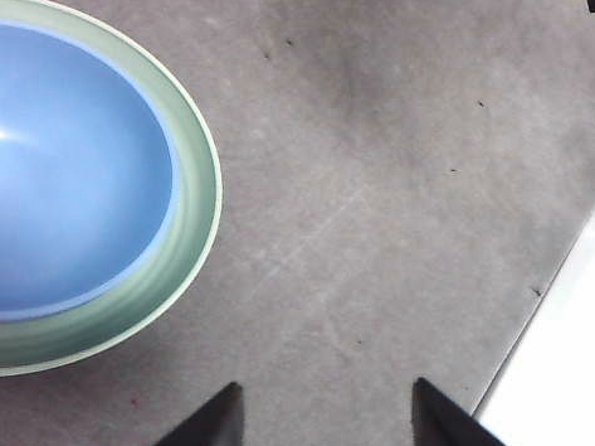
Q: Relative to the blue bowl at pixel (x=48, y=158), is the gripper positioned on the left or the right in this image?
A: right
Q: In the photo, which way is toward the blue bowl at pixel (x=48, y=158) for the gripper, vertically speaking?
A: up
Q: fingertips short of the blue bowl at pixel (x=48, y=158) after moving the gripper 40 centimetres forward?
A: no
